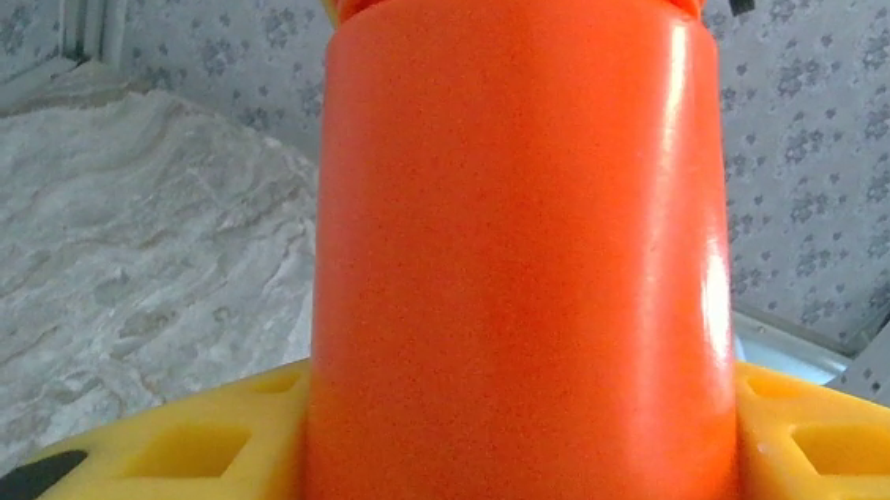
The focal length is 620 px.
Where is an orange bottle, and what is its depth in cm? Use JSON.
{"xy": [524, 361], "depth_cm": 5.7}
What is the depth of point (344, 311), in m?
0.064
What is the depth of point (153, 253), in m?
0.496
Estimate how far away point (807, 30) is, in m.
0.634
